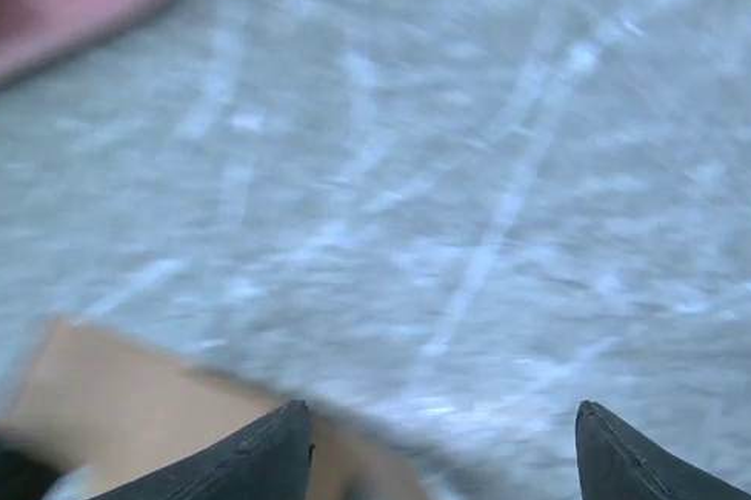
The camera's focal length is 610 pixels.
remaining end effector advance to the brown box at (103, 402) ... 7 cm
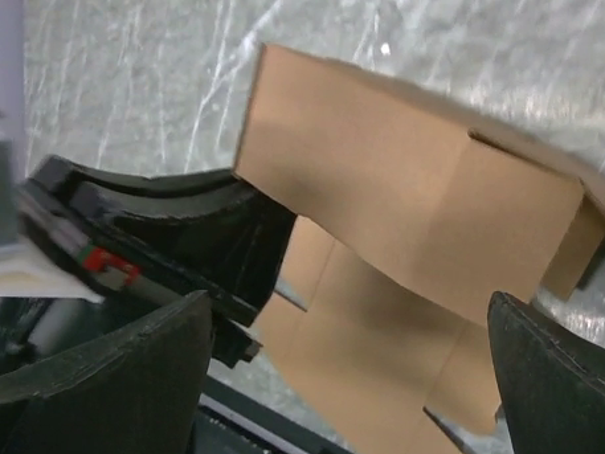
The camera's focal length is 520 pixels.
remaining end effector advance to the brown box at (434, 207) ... 4 cm
